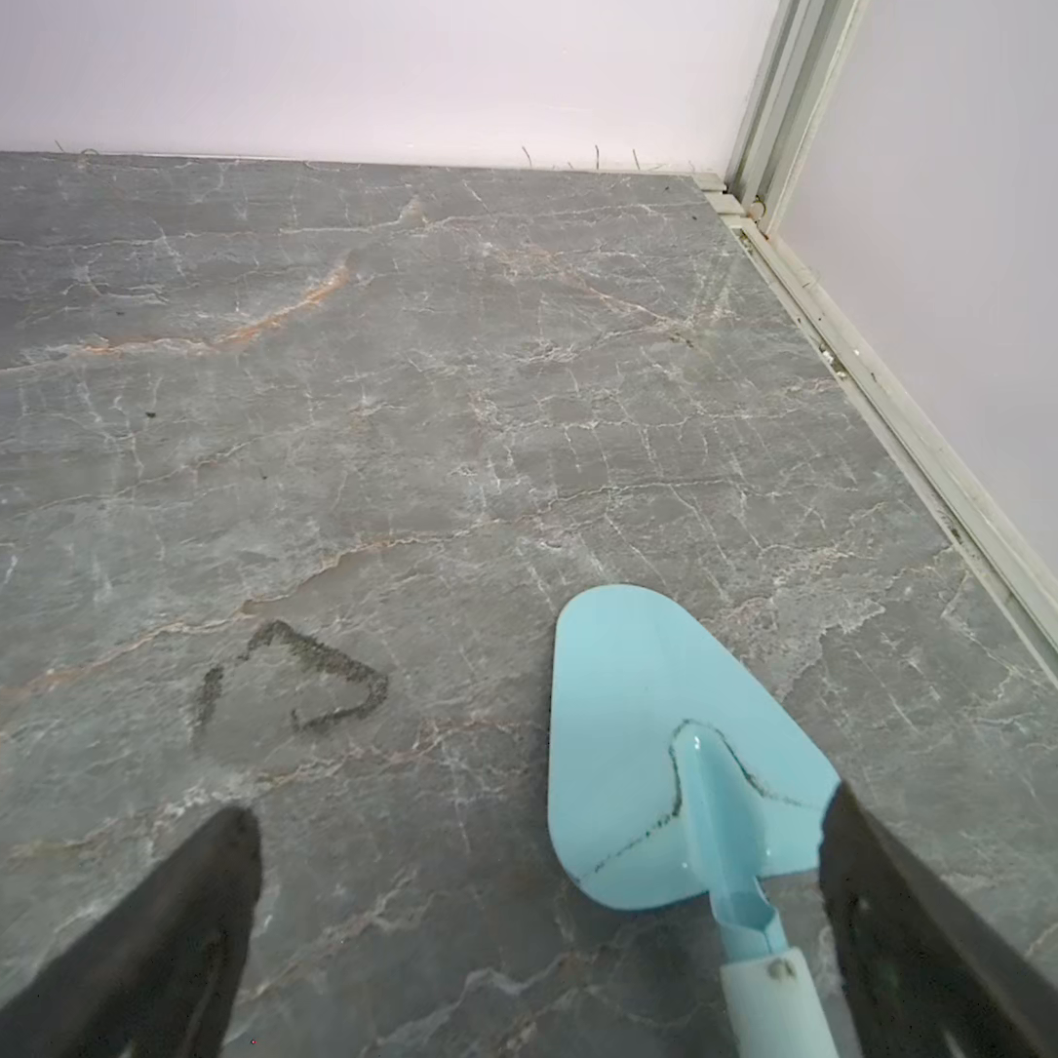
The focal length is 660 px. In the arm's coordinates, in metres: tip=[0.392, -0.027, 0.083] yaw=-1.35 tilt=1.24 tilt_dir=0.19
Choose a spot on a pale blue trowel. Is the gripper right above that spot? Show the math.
Pale blue trowel: at (695, 781)
Where the gripper would land: (501, 954)
Gap right in the image ≈ 0.042 m
Gap up in the image ≈ 0.027 m
Image right, in the arm's axes = (cos(yaw), sin(yaw)) = (cos(-1.35), sin(-1.35)) = (0.219, -0.976)
Image up, in the arm's axes = (-sin(yaw), cos(yaw)) = (0.976, 0.219)
Move = gap right × image right + gap up × image up = 0.042 × (0.219, -0.976) + 0.027 × (0.976, 0.219) = (0.036, -0.035) m
Goal = tip + move = (0.392, -0.027) + (0.036, -0.035) = (0.428, -0.062) m
Length of the move = √(0.036² + (-0.035)²) = 0.050 m
Lined up (within 0.02 m)? 0.050 ≥ 0.02, so no
